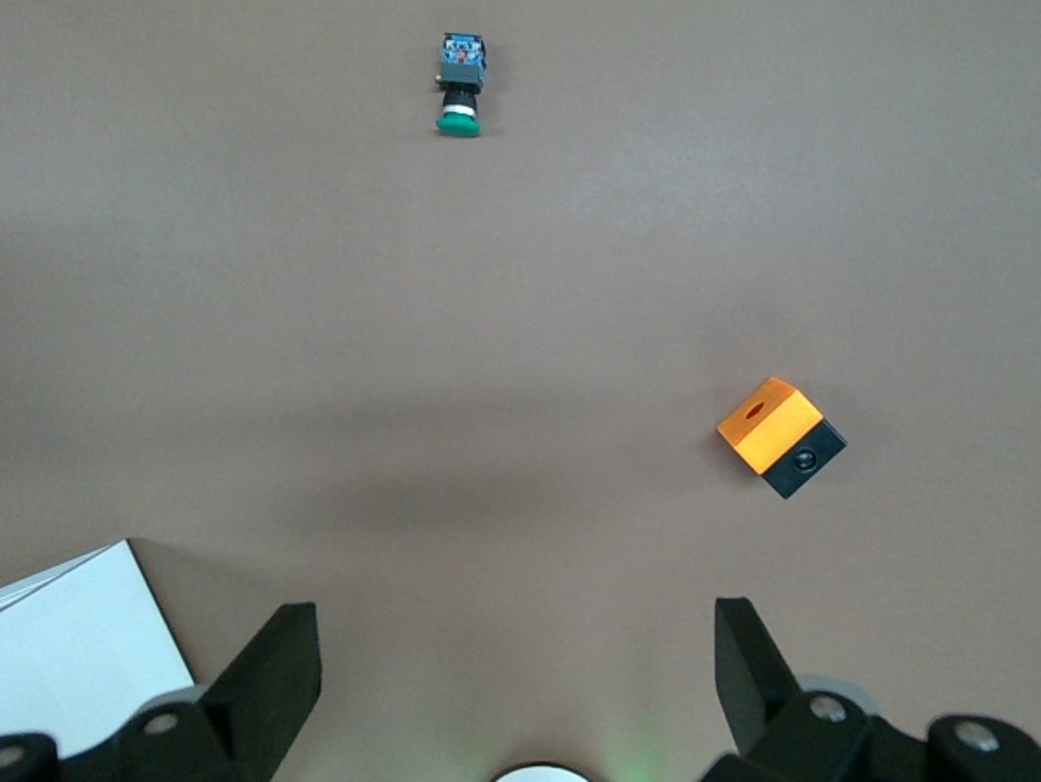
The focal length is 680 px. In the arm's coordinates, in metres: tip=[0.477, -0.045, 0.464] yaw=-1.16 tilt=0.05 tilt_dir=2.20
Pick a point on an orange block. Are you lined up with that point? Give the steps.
Orange block: at (776, 414)
Where the gripper would land: (570, 366)
Gap right in the image ≈ 0.171 m
Gap up in the image ≈ -0.032 m
Image right, in the arm's axes = (cos(yaw), sin(yaw)) = (cos(-1.16), sin(-1.16)) = (0.399, -0.917)
Image up, in the arm's axes = (-sin(yaw), cos(yaw)) = (0.917, 0.399)
Move = gap right * image right + gap up * image up = 0.171 * (0.399, -0.917) + (-0.032) * (0.917, 0.399) = (0.039, -0.170) m
New position = tip + move = (0.477, -0.045) + (0.039, -0.170) = (0.516, -0.215) m
Distance to move = sqrt(0.039^2 + (-0.170)^2) = 0.174 m
Lined up (within 0.02 m)? 0.174 >= 0.02, so no
